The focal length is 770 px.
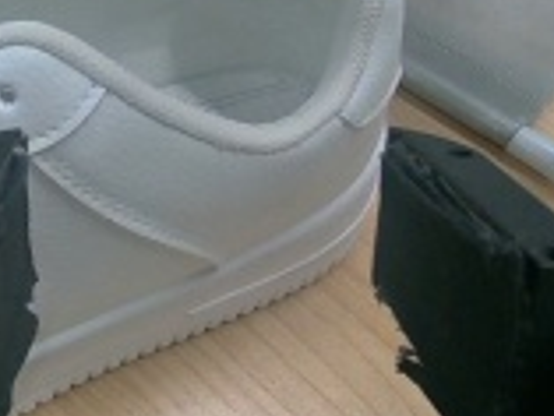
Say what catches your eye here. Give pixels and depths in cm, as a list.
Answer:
- white sneaker [118, 230]: 16.1 cm

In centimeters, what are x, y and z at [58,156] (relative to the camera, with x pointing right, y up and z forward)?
(-4.2, 1.0, 14.3)

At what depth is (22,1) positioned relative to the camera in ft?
0.594

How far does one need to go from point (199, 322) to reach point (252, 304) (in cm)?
1.7

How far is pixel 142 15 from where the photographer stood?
21.0cm

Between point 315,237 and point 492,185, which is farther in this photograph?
point 315,237

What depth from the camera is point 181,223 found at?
169 mm

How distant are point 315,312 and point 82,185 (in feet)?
0.333

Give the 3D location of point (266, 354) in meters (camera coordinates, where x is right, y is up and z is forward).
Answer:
(-0.004, -0.041, 0.220)

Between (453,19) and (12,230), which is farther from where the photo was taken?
(453,19)

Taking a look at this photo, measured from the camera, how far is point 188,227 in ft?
0.561

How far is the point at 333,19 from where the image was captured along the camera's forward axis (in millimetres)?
193

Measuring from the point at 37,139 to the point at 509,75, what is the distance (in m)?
0.211

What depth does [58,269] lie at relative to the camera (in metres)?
0.160

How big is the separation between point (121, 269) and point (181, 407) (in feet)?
0.178

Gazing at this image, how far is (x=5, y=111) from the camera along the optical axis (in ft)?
0.446

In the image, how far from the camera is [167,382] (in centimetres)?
21.0
